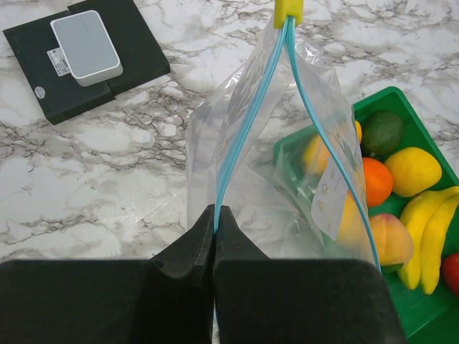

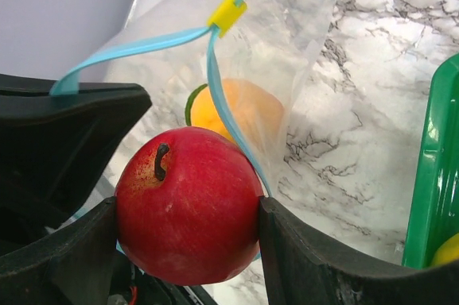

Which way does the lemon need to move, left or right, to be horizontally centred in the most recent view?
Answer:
left
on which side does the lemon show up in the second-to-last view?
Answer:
right
